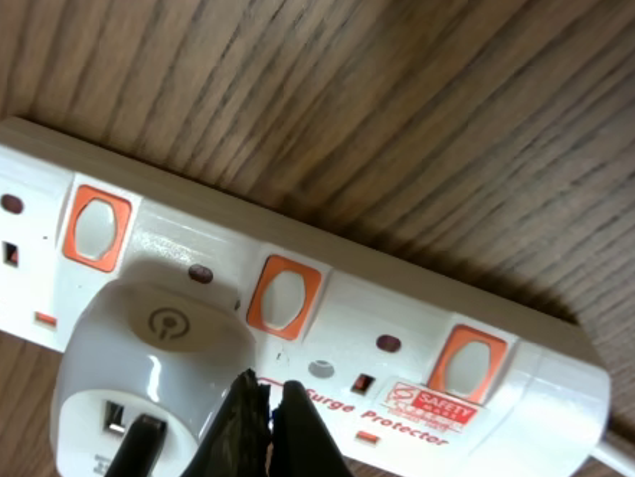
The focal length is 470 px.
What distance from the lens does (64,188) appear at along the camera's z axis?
11.8 cm

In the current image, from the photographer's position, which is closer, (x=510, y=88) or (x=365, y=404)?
(x=510, y=88)

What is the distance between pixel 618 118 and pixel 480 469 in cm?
10.8

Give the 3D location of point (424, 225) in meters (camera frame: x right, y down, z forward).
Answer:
(0.030, -0.004, 0.138)

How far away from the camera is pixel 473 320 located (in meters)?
0.130

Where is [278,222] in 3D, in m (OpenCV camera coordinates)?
(-0.011, -0.005, 0.134)

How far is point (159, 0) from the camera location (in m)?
0.113

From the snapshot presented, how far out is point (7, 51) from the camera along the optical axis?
0.122 m

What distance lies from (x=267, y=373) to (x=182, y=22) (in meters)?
0.100

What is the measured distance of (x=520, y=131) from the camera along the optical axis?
0.399 feet

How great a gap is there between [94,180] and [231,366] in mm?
60

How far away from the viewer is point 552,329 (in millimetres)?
140

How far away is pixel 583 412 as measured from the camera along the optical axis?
0.444ft

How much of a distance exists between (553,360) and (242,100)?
110mm

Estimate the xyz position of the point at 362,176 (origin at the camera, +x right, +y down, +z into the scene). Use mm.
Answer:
(12, -17, 131)

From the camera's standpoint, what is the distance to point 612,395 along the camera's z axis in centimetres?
16.4

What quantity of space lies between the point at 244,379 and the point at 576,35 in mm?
105

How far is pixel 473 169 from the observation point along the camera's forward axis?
5.02 inches

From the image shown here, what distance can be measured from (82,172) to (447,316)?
10.4 centimetres
